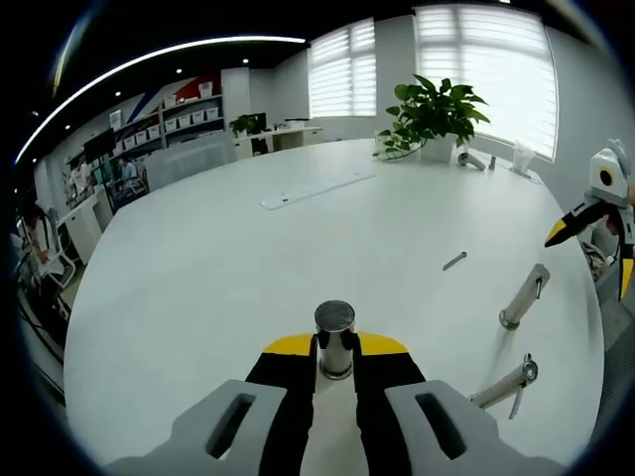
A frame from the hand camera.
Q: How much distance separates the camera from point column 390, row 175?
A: Looks like 522 mm.
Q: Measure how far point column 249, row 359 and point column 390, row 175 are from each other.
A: ~519 mm
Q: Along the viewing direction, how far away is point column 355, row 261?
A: Roughly 232 mm.
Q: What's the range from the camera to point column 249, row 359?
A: It's 134 mm away.
